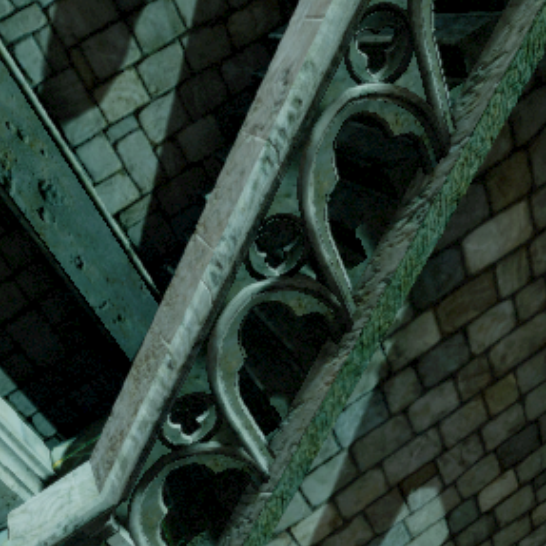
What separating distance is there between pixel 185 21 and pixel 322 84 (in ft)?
8.70

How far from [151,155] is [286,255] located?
102 inches

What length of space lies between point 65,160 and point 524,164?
338 centimetres

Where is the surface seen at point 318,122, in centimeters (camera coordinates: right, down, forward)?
(22, -73, 311)

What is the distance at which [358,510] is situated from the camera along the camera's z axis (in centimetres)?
448

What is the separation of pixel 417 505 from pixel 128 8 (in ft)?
15.0

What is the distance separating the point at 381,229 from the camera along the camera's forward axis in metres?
3.69

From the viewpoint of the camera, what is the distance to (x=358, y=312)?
3659 millimetres

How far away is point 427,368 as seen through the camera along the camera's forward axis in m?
4.23

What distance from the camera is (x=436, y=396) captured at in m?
4.38

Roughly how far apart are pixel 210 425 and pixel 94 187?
2708 mm

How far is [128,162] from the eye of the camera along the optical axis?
17.6 ft

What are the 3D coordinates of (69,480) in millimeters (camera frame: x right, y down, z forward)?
(-1191, 1215, 3406)

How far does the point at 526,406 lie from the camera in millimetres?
4862

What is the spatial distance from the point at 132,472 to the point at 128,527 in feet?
1.40

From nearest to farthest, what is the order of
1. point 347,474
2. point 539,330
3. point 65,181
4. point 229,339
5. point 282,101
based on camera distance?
1. point 282,101
2. point 229,339
3. point 347,474
4. point 539,330
5. point 65,181

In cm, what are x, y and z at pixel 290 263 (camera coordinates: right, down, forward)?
(9, -4, 338)

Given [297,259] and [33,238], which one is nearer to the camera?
[297,259]

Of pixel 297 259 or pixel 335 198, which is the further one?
pixel 335 198

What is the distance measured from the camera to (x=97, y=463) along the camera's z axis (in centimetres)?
336

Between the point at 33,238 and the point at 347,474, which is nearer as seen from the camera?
the point at 347,474

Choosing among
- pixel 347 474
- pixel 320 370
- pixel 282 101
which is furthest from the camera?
pixel 347 474

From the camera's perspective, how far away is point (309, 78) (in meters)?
2.87
